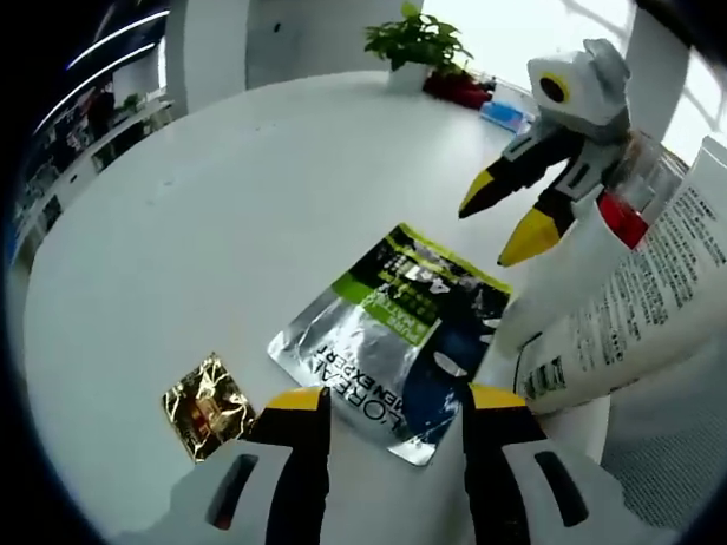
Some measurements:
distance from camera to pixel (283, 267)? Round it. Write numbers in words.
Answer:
nineteen centimetres
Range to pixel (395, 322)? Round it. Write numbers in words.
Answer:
sixteen centimetres
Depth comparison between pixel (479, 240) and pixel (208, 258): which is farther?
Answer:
pixel (479, 240)
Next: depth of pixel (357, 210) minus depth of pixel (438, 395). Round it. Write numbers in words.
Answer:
ten centimetres
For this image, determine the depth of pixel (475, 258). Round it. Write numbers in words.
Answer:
twenty-one centimetres
